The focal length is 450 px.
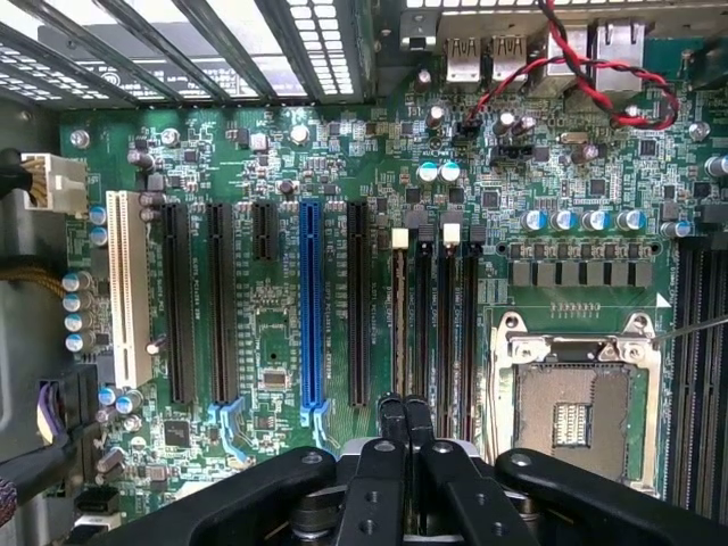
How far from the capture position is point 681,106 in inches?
7.42

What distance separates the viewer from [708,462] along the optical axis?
19.7 centimetres

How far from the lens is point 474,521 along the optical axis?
0.075 m

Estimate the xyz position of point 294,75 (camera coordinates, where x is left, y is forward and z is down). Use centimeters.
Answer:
(2.6, 16.6, -7.5)

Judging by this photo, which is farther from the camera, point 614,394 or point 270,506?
point 614,394

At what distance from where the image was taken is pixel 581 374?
0.647 ft

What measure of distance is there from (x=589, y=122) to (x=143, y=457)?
10.01 inches

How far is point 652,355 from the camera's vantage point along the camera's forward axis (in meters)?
0.195

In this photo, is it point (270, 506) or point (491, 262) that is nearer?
point (270, 506)

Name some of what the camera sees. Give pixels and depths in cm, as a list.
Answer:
- white latch [398, 240]: 17.9 cm
- thin brownish strip [398, 320]: 19.9 cm
- bare CPU socket [575, 408]: 20.0 cm

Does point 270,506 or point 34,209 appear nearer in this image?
point 270,506

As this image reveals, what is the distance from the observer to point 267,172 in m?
0.198

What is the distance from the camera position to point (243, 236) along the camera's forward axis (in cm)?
20.1

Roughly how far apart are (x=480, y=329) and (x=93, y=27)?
17.6 centimetres

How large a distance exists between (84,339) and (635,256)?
0.814 feet

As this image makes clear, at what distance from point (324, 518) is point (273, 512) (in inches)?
0.48

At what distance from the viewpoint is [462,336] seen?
0.198 metres

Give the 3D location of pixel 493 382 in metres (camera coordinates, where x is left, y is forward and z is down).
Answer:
(-0.058, 0.199, 0.047)
